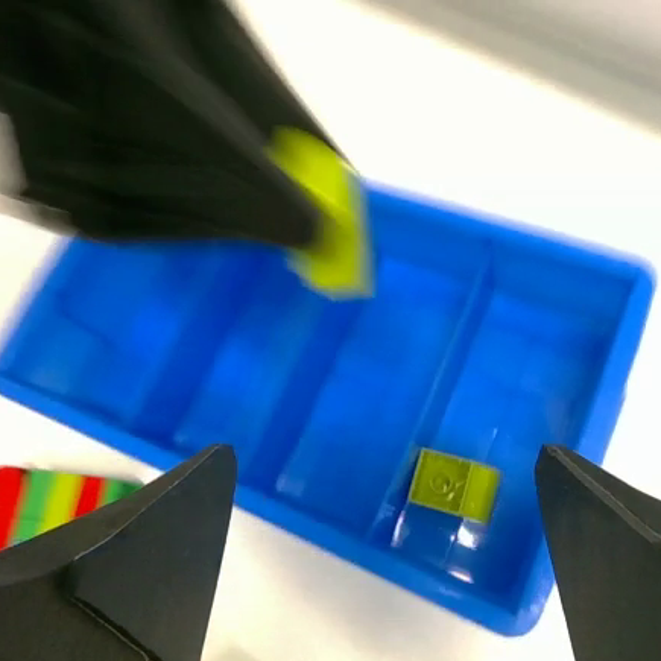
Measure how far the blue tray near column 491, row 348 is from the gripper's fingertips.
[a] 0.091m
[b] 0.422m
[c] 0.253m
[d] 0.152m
c
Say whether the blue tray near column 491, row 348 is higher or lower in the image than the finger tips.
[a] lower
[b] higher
b
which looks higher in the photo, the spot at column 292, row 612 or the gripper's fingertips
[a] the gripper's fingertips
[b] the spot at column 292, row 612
a
